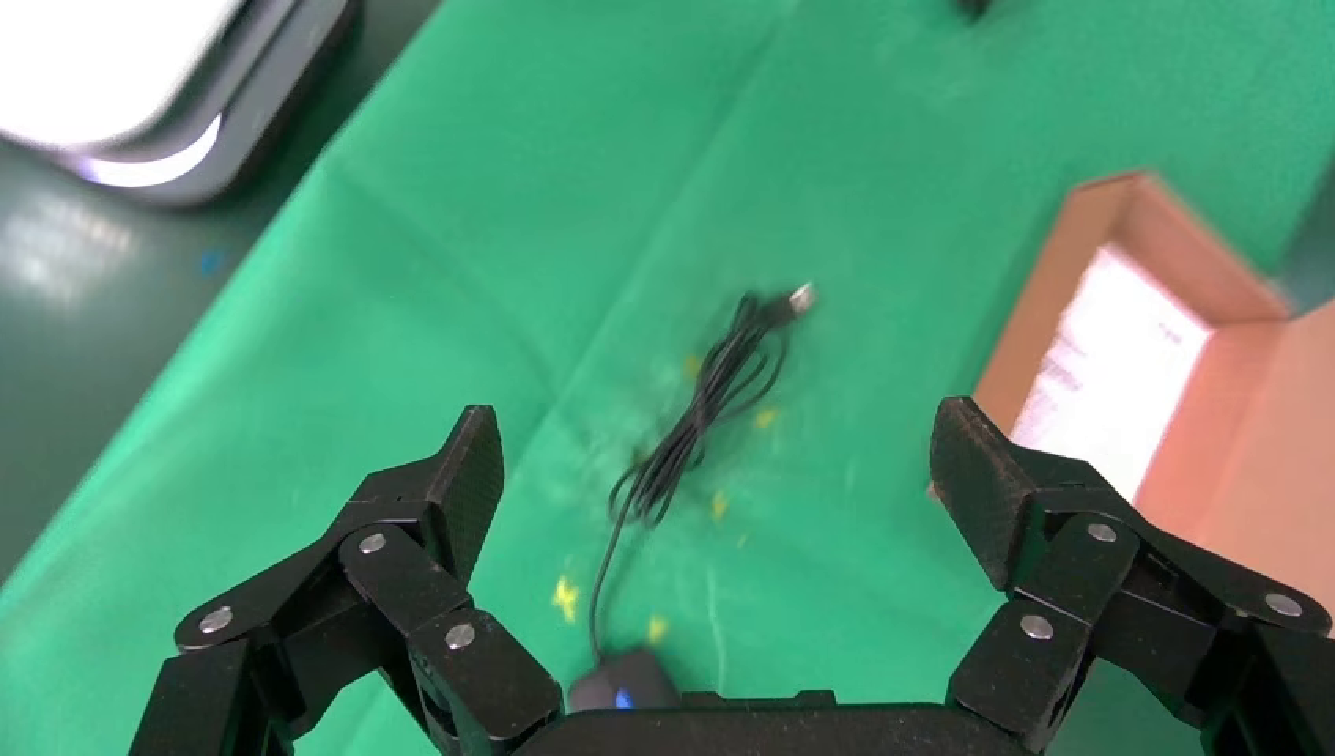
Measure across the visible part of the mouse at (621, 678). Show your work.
Physical span ≈ 5.3 cm
Opposite edges: (575, 681), (668, 677)
Span in pixels = √((668 − 575)² + (681 − 677)²) = 93 px
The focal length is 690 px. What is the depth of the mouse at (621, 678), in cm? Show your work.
Distance = focal length × physical span / span in pixels = 690 × 5.3 / 93 = 39.3 cm
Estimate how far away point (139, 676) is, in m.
0.313
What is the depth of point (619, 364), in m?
0.377
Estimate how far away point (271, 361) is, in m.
0.323
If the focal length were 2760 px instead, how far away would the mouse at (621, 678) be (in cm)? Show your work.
Distance = focal length × physical span / span in pixels = 2760 × 5.3 / 93 = 157.3 cm
